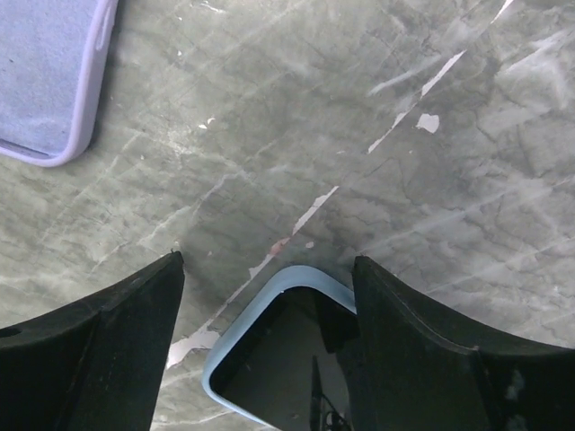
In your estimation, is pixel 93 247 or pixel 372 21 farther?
pixel 93 247

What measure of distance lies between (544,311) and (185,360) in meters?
0.155

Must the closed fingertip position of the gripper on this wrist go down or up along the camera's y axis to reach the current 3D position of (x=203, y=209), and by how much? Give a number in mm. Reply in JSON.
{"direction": "up", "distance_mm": 20}

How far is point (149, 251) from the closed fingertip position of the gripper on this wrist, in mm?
47

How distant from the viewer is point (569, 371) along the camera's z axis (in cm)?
4.1

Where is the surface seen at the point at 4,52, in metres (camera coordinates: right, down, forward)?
(-0.092, -0.053, 0.123)

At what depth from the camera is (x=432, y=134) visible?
0.434 ft

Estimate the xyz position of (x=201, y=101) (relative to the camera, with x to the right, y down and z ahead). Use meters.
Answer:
(-0.029, -0.039, 0.130)

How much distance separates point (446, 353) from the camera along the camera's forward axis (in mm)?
63

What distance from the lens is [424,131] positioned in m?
0.132

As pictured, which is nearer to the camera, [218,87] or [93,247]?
[218,87]

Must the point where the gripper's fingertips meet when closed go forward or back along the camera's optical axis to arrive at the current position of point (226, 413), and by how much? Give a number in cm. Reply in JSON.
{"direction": "forward", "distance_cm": 4.1}

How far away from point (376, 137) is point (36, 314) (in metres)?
0.163

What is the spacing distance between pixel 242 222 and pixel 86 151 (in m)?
0.062

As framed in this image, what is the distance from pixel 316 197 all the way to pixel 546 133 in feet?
0.263

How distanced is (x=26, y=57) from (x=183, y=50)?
0.051 metres

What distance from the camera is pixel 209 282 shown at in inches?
6.28

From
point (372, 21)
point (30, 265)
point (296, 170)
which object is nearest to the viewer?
point (372, 21)

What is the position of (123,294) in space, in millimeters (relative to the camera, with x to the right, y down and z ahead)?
(-42, 20, 98)

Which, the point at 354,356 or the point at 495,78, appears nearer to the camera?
the point at 495,78

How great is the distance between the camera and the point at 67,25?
0.391 feet

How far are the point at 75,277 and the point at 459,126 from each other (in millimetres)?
159

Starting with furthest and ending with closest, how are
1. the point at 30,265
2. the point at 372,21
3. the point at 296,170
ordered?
1. the point at 30,265
2. the point at 296,170
3. the point at 372,21

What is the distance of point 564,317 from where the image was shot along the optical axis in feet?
0.526

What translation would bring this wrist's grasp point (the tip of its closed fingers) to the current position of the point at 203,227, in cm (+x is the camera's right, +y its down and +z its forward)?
(-2.4, -1.3, 0.0)

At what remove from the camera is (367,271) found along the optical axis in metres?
0.123

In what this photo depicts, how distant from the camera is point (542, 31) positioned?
0.119 metres
